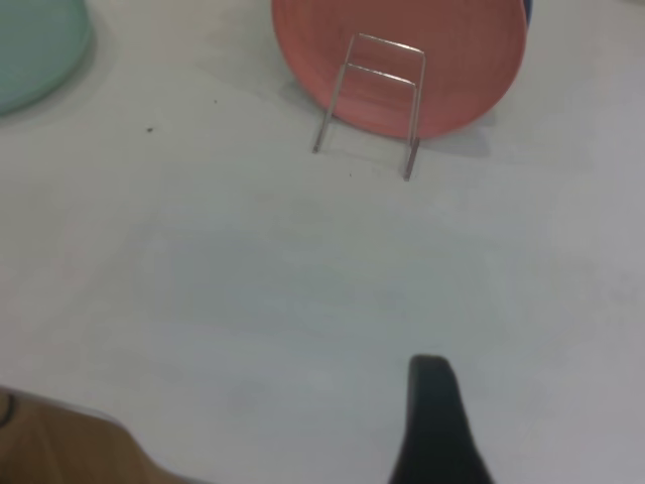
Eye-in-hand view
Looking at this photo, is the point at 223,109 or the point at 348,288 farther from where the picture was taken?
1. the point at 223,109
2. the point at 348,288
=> 1.
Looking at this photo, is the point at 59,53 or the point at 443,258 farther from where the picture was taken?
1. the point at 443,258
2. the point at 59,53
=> 2.
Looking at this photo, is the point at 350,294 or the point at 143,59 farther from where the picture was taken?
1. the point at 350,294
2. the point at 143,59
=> 2.
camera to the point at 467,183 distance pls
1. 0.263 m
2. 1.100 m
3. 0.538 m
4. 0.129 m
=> 3.
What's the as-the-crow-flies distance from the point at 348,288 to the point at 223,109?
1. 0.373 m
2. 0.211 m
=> 2.
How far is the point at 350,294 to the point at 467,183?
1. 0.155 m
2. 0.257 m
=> 1.
